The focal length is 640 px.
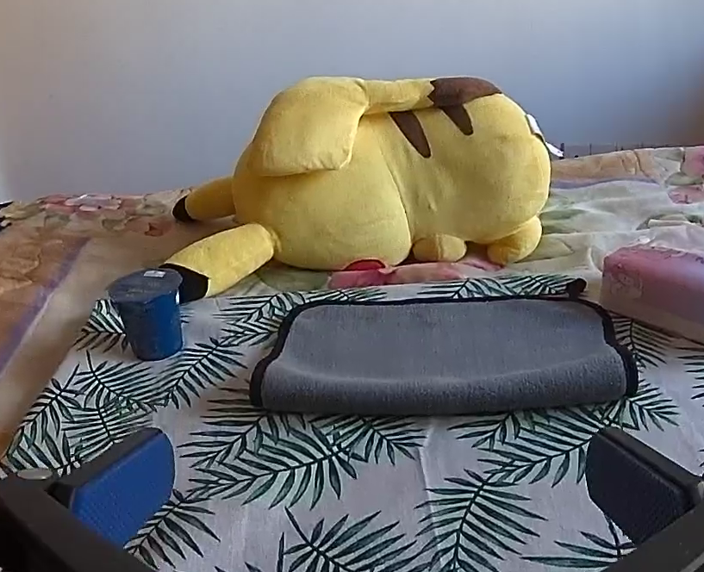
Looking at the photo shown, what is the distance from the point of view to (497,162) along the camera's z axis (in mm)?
735

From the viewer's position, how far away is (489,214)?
756 mm

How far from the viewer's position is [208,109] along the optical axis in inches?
68.87

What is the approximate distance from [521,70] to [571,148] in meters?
0.281

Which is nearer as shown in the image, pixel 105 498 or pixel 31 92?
pixel 105 498

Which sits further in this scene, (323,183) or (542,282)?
(323,183)

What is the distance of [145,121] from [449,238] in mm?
1294

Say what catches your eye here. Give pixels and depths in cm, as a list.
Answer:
- blue cup (148,313): 54.9 cm
- pink tissue pack (688,286): 52.3 cm
- grey towel (439,357): 53.0 cm
- palm-leaf cloth (378,507): 38.9 cm
- yellow plush toy (388,183): 74.4 cm

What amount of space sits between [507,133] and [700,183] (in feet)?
1.500

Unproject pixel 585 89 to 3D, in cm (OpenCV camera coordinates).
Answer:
(66.9, -57.0, 170.7)

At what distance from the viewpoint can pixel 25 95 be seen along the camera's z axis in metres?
1.714

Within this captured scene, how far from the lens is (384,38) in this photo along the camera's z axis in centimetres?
166.4

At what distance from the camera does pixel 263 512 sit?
1.270 feet

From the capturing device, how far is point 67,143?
178.6cm

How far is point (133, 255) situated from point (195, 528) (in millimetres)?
538

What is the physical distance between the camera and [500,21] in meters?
1.633

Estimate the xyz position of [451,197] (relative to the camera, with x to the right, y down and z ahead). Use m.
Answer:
(0.117, -0.104, 0.749)

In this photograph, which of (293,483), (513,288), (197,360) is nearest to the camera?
(293,483)
